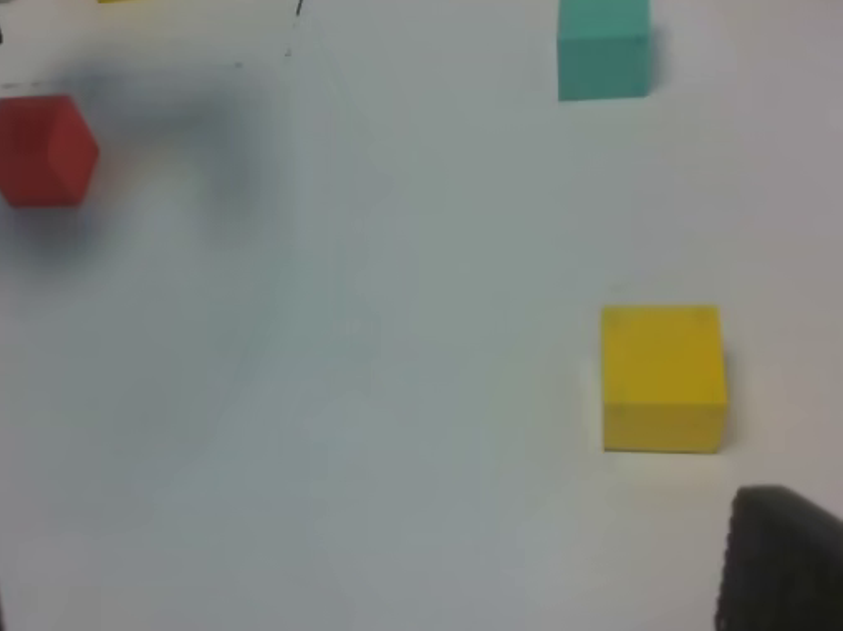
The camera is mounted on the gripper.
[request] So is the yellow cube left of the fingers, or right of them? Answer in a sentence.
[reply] The answer is right.
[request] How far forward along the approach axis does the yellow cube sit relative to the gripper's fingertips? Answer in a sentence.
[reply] That'd be 196mm.
